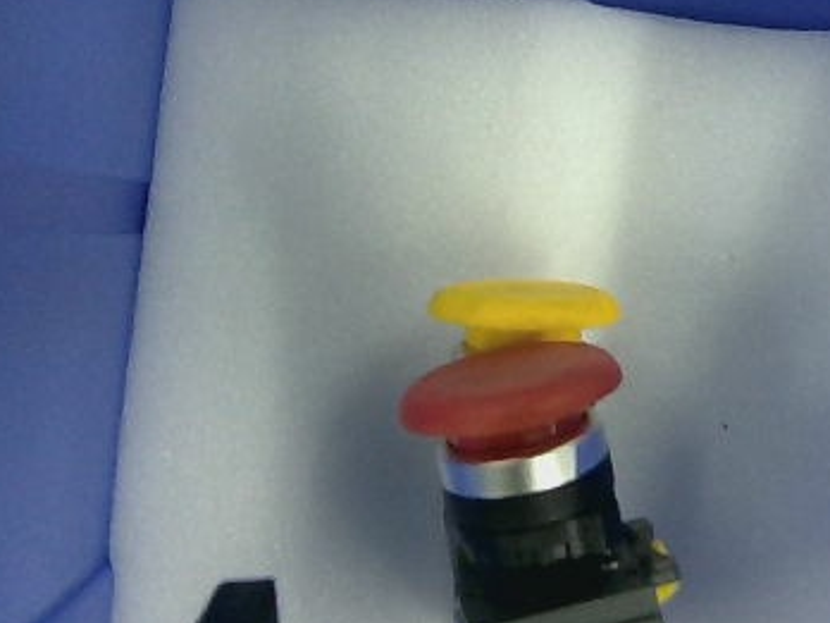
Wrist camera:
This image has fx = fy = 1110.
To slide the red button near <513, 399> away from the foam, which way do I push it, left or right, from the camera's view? right
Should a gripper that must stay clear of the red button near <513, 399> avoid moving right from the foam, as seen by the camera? yes
